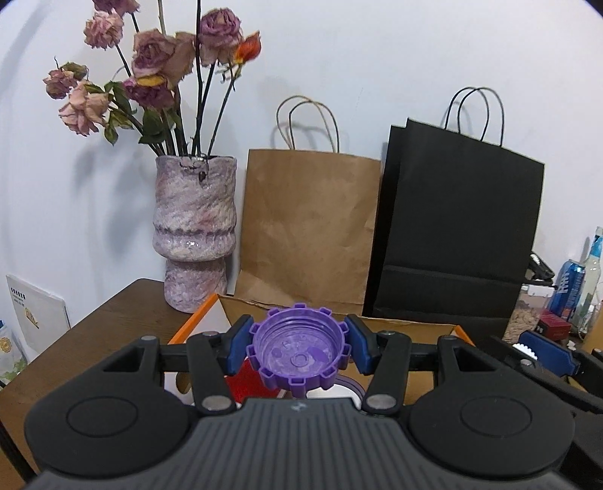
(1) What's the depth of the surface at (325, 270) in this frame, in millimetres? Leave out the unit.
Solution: 409
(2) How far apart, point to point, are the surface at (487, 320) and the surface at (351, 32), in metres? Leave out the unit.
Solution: 0.533
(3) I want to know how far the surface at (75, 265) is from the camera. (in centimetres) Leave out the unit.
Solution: 55.2
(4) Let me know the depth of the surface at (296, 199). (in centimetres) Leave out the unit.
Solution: 40.7
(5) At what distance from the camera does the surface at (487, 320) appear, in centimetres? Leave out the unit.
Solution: 37.2
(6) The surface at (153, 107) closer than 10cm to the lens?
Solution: no
